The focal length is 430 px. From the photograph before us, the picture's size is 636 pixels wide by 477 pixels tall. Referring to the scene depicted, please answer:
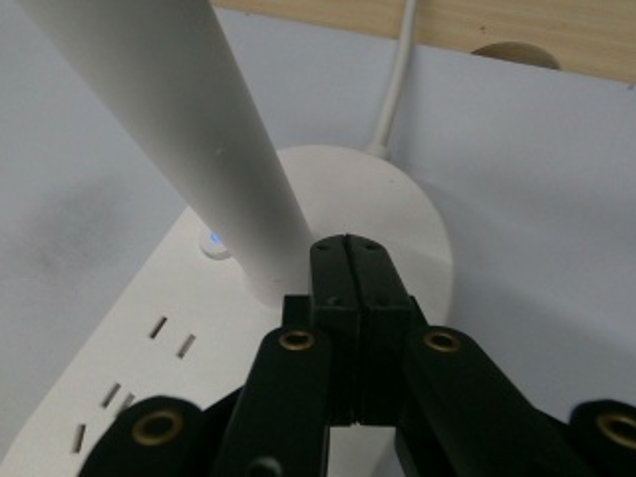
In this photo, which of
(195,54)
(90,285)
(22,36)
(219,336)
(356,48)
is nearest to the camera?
(195,54)

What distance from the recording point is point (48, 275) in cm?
19.2

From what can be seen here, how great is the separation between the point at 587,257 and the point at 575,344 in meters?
0.03

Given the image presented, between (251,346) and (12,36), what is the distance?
1.056ft

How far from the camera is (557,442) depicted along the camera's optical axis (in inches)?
1.97

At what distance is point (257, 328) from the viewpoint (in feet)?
0.42

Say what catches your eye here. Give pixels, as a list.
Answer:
- blue glow (215, 239)

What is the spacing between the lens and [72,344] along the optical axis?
17.3 centimetres

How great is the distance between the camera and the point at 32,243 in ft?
0.67

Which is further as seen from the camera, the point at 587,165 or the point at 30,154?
the point at 30,154

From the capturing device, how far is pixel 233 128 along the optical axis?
72mm

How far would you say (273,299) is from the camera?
12.6 centimetres

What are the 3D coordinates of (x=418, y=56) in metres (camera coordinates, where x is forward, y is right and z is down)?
(0.206, 0.047, -0.086)

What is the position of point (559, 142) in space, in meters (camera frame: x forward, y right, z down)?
(0.169, 0.092, -0.037)

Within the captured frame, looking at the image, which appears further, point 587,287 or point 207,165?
point 587,287

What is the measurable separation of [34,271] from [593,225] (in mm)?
232

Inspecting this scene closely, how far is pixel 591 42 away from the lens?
207mm

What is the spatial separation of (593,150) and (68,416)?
20.2cm
